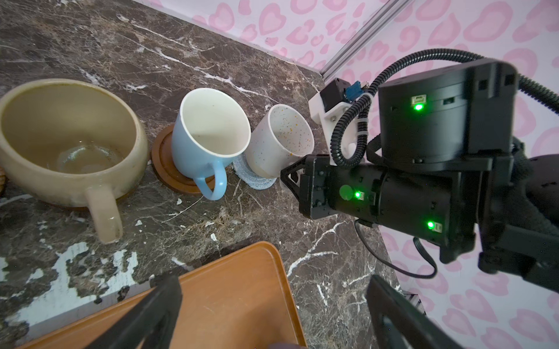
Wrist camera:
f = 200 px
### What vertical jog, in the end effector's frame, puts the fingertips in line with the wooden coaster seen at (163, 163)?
22 millimetres down

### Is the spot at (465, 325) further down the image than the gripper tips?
yes

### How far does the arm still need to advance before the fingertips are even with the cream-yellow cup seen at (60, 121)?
roughly 127 millimetres

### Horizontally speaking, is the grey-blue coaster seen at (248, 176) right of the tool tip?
no

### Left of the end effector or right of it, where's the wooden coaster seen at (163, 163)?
left

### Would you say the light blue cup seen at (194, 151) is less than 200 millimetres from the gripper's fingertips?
yes

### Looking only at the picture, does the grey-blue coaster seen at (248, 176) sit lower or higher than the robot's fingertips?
higher

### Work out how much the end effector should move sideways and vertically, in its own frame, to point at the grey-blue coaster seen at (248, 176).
39 millimetres left, 73 millimetres down

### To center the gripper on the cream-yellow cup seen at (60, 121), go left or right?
left

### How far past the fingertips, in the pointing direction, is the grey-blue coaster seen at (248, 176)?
roughly 251 millimetres

